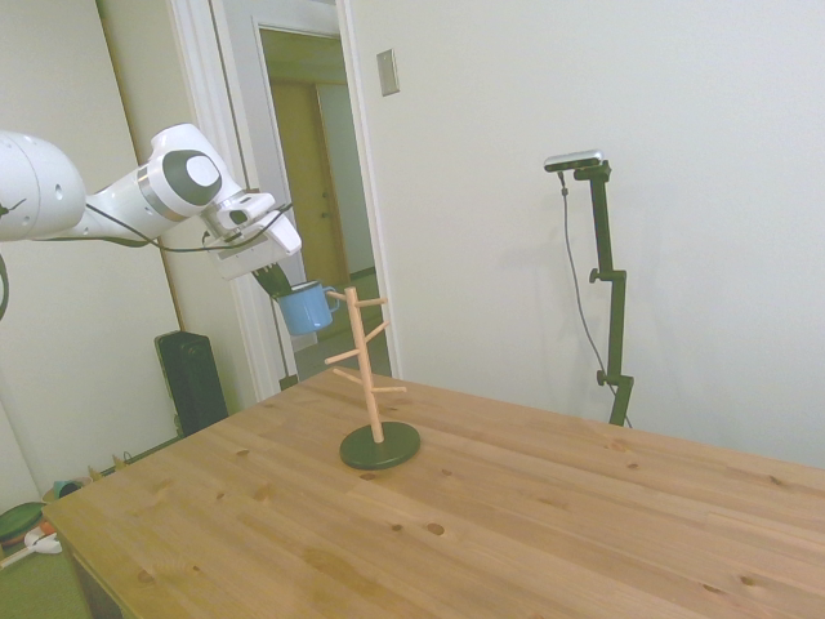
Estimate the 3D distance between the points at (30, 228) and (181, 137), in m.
0.315
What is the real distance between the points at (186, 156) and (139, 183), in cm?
7.4
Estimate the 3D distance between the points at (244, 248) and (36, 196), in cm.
37.6
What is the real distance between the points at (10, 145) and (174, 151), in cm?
25.2
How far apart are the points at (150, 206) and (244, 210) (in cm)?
13.1
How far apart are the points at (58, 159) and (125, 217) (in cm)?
21.3
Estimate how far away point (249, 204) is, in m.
0.803
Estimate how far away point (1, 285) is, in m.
0.416
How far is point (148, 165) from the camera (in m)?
0.713
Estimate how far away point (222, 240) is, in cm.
87.6
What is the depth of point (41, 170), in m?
0.502
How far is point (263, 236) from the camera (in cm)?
83.1
